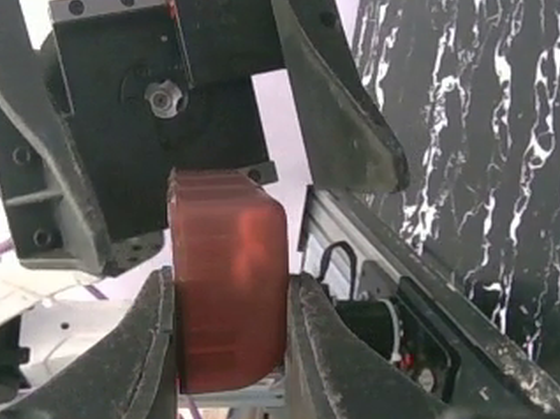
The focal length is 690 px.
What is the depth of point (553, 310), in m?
0.435
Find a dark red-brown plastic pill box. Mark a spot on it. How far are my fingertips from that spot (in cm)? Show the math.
Where the fingertips would meet: pixel (238, 287), depth ≈ 14.9 cm
Dark red-brown plastic pill box: pixel (228, 224), depth ≈ 13.0 cm
Ahead = object depth − fingertip depth = 13.0 − 14.9 = -1.9 cm
Right of the fingertips ≈ -0.2 cm
Down from the fingertips ≈ -1.4 cm
Straight-line distance = √(ahead² + right² + down²) = √((-1.9)² + (-0.2)² + (-1.4)²) = 2.4 cm
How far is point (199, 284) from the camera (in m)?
0.129
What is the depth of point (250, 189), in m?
0.146
